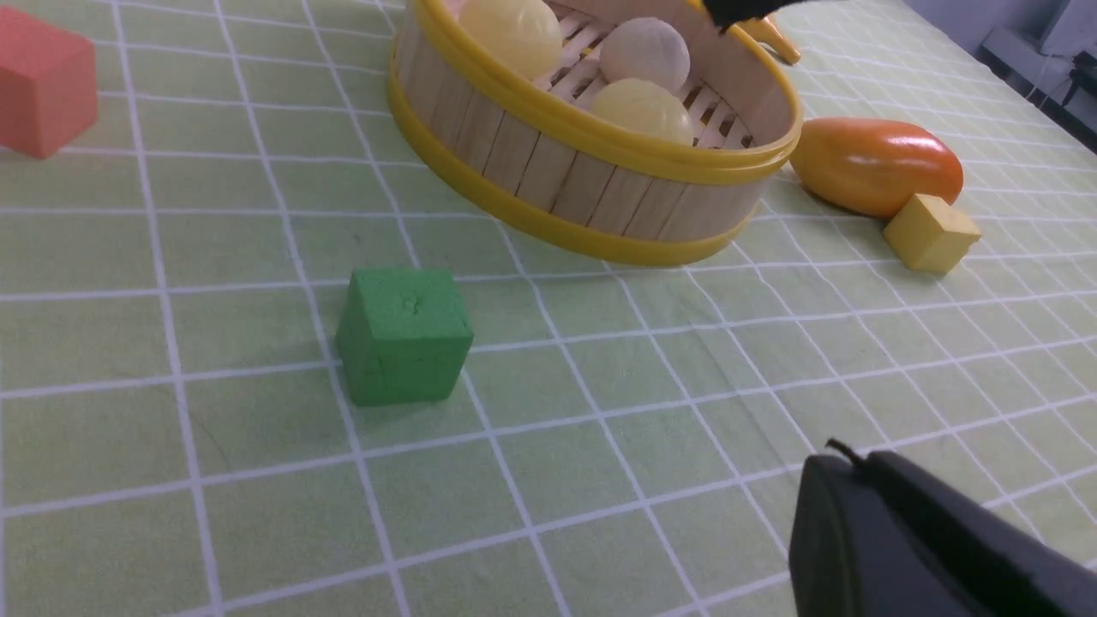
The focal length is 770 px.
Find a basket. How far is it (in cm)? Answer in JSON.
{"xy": [591, 184], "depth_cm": 34.5}
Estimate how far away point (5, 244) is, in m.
0.26
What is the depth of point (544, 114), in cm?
32.8
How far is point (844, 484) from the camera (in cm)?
10.4
